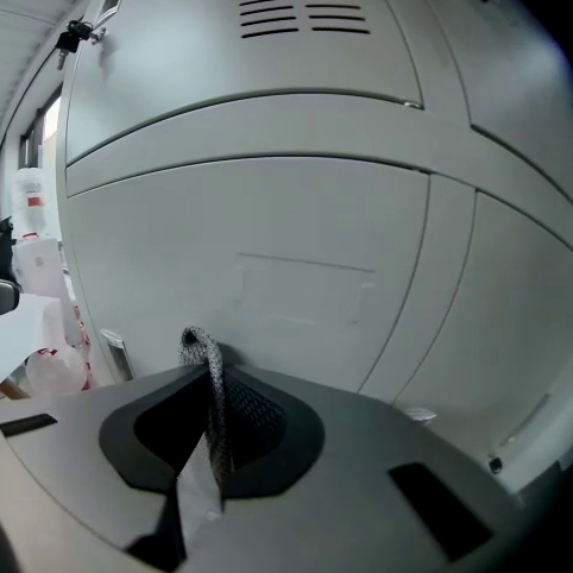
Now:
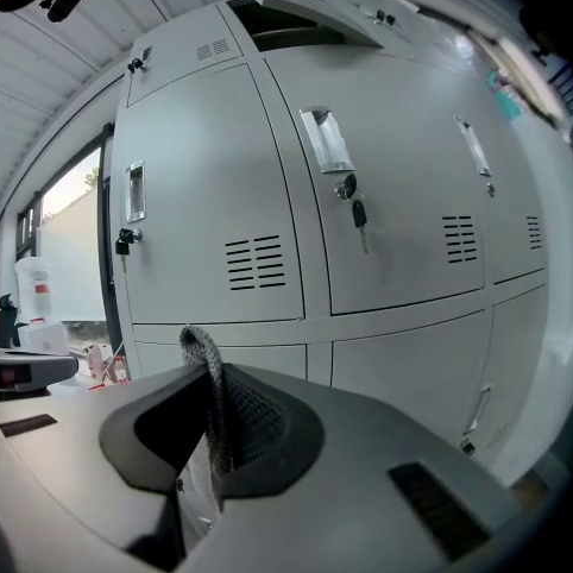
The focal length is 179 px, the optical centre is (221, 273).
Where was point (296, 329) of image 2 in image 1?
[408, 126]
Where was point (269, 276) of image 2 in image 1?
[331, 16]
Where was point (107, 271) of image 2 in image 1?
hidden
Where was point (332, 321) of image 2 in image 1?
[474, 140]
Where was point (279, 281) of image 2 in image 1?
[356, 26]
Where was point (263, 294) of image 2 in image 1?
[319, 38]
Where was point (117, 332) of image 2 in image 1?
hidden
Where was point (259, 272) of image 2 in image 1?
[308, 10]
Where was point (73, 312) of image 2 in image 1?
hidden
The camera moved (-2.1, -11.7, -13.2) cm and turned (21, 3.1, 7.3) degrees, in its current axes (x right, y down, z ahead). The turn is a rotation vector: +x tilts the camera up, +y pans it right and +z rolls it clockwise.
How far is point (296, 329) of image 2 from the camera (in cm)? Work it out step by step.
Same point in image 1: (408, 126)
Lens distortion: too large to triangulate
Depth ≈ 19.7 cm
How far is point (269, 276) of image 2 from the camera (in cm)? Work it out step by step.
Same point in image 1: (331, 16)
Lens distortion: too large to triangulate
Depth ≈ 20.8 cm
